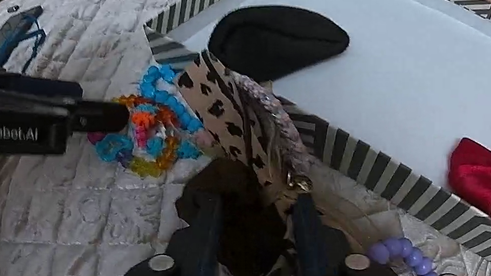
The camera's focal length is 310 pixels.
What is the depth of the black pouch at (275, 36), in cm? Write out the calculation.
Real span ≈ 5.0 cm
Endpoints: (264, 5), (290, 74)
Span in pixels = √((290 − 264)² + (74 − 5)²) = 74 px
Distance from the camera = focal length × real span / span in pixels = 310 × 5.0 / 74 = 20.9 cm
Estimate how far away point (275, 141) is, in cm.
12.9
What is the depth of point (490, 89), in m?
0.193
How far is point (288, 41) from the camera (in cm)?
19.8
